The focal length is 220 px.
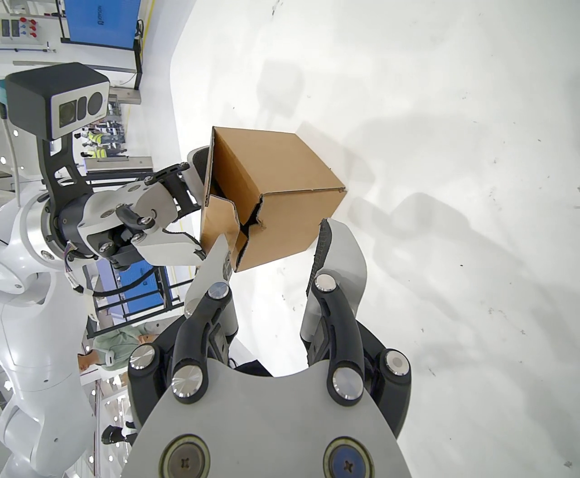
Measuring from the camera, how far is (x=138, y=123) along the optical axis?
396.2 cm

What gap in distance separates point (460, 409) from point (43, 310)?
0.38 m

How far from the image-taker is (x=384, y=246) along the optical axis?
155mm

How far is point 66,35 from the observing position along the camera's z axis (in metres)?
2.69

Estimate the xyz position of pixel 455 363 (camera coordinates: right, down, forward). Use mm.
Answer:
(112, 83, 128)

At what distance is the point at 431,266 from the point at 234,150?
146 millimetres

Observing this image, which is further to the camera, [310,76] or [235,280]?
[235,280]

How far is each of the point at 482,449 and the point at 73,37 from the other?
495.1cm

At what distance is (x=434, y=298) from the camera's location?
0.13m

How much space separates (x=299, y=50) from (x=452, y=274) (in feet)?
0.68

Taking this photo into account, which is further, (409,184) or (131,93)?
(131,93)

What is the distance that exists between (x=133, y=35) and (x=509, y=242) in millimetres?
4688

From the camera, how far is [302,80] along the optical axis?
182 mm

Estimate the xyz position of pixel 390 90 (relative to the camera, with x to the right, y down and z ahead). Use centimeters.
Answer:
(6.9, -8.8, 12.9)

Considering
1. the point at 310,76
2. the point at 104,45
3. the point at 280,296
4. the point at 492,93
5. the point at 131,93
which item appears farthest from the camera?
the point at 131,93

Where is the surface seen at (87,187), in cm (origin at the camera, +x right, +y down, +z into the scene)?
(-18.1, -4.3, 20.1)

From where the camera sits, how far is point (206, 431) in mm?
48

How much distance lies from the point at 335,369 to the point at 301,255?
0.580ft

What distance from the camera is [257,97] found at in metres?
0.24

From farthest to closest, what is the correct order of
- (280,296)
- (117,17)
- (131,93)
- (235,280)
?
(131,93)
(117,17)
(235,280)
(280,296)

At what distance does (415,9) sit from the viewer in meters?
0.11

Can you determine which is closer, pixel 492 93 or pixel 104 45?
pixel 492 93

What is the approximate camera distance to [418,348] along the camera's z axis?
14.6 cm
